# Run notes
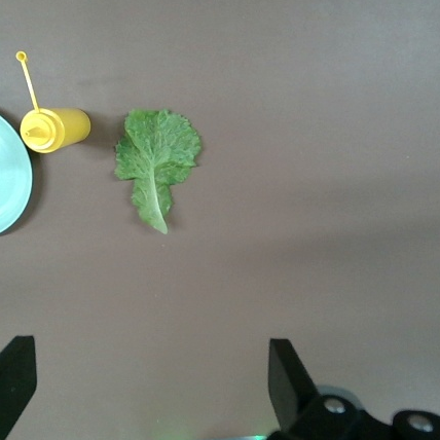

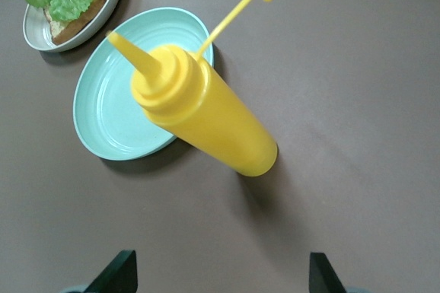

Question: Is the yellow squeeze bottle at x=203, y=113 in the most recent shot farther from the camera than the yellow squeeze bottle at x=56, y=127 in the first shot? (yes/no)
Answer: no

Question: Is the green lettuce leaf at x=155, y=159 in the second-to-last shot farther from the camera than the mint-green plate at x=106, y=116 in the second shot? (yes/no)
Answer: yes

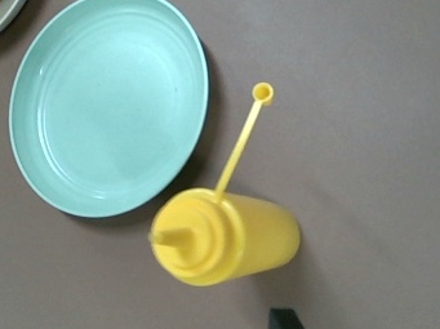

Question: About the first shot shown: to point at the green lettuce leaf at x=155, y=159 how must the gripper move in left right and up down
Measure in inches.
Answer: 0.9 inches to the left / 3.0 inches up

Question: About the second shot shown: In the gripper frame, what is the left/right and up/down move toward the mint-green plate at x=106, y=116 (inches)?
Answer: 6.4 inches to the left / 3.2 inches up

